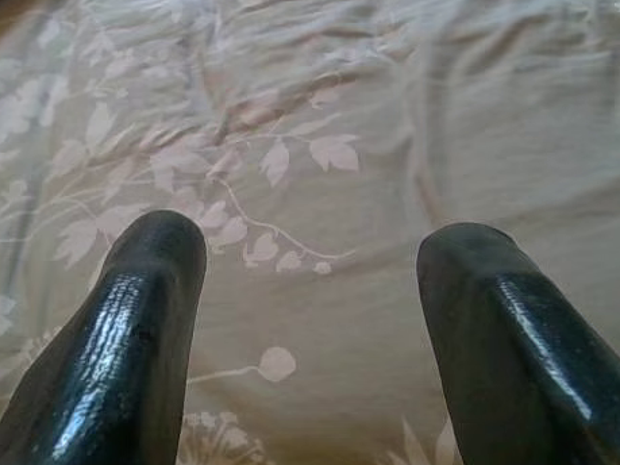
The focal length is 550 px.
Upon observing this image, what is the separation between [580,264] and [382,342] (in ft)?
0.372

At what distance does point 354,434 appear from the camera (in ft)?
0.935

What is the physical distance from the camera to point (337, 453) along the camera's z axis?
0.286 m

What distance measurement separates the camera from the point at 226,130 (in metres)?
0.383

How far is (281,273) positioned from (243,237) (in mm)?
36

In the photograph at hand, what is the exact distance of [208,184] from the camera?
363mm

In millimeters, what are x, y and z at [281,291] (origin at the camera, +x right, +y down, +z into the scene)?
(-18, 35, 319)

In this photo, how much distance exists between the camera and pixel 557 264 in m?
0.300

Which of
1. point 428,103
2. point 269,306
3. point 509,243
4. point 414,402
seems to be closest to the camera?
point 509,243

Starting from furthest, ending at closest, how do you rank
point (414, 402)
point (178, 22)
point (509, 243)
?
point (178, 22)
point (414, 402)
point (509, 243)

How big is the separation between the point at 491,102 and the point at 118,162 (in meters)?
0.262

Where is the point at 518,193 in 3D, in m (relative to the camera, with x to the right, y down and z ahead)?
(0.120, -0.023, 0.322)

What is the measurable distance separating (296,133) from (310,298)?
121mm

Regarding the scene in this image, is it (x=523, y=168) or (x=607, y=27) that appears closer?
(x=523, y=168)

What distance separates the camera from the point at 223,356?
0.307 m

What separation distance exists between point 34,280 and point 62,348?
0.327m

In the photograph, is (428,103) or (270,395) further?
(428,103)

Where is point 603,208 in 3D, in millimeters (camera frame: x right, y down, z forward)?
(162, -13, 309)

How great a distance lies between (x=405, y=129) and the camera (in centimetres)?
35.6

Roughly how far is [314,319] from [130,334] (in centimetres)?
24.8

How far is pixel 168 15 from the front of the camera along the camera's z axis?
0.456m

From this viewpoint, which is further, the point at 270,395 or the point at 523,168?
the point at 523,168

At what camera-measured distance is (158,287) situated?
0.239 ft
